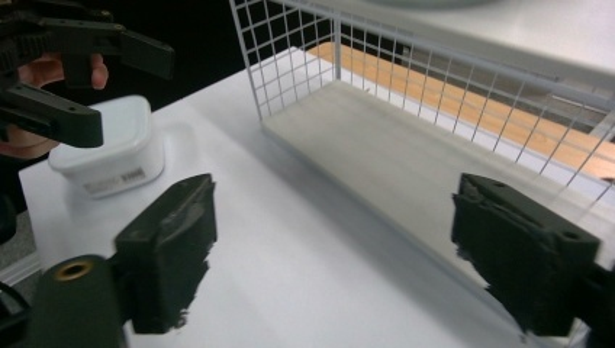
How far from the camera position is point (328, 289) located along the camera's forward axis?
0.284 metres

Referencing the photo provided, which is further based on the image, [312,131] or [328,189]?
[312,131]

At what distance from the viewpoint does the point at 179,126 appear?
484 mm

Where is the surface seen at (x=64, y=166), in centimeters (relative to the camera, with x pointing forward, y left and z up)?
(33.9, 26.2, 0.8)

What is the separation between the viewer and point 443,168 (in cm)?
34.8

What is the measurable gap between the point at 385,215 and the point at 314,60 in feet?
1.204

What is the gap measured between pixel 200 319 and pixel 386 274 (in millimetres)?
170

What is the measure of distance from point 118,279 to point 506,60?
0.180 m

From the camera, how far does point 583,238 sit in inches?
2.46

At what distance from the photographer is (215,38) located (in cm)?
90.0

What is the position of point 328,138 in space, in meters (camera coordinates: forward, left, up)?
(0.405, -0.028, 0.045)

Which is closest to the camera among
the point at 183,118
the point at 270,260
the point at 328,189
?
the point at 270,260

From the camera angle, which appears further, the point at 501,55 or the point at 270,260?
the point at 270,260

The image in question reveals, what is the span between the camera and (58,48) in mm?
210

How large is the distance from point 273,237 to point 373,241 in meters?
0.102

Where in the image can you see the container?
[109,150]

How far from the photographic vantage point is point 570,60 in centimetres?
13.7

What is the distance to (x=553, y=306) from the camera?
6.6 centimetres
